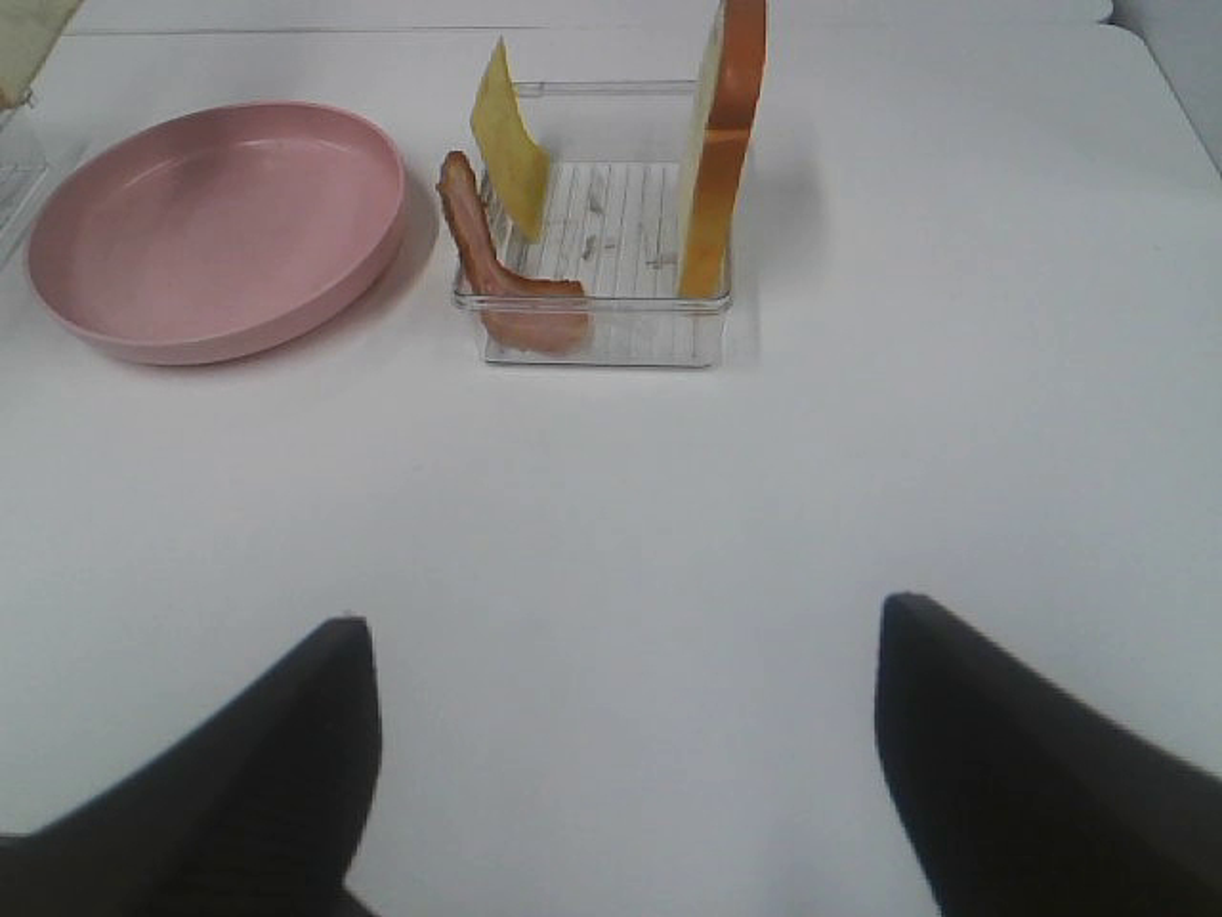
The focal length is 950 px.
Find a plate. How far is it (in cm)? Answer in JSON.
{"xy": [210, 230], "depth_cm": 55.4}
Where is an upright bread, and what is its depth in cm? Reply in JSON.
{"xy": [726, 144], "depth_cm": 42.2}
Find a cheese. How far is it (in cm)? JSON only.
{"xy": [506, 132], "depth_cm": 52.2}
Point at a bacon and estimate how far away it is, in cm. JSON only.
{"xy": [487, 260], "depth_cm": 46.2}
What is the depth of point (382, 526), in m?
0.422
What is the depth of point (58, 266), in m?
0.520
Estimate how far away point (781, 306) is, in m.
0.498
